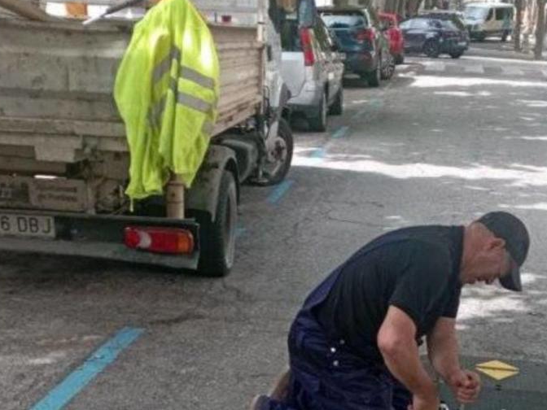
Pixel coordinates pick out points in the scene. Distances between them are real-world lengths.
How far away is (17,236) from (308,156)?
254 inches

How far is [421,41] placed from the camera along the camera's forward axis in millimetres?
33799

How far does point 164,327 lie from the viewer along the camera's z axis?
5.14 m

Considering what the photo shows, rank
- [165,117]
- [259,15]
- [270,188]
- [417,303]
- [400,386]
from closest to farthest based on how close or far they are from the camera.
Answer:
[417,303]
[400,386]
[165,117]
[259,15]
[270,188]

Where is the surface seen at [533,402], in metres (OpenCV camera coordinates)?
(1.28, 0.97, 4.23)

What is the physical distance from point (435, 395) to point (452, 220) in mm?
4811

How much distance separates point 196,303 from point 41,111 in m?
1.56

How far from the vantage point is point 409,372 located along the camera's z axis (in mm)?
3098

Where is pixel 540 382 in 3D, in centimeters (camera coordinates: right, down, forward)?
(138, 92, 446)

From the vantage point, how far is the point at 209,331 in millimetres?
5093

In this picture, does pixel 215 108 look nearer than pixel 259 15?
Yes

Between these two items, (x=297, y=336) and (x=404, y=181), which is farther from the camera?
(x=404, y=181)

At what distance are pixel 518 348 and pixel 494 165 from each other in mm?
6197

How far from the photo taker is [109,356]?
4.69m

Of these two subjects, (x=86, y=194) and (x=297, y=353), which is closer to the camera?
(x=297, y=353)

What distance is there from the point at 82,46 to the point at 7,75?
1.48 feet

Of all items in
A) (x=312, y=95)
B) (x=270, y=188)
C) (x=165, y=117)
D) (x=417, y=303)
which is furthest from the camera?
(x=312, y=95)

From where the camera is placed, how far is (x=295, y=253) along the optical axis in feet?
22.2

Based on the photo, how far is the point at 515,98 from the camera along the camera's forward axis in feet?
63.2

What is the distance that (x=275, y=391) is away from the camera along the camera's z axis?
3.77m

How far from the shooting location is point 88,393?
4237 mm

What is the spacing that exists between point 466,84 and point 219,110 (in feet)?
59.0

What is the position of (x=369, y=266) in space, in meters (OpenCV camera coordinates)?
(0.35, 0.22, 3.20)
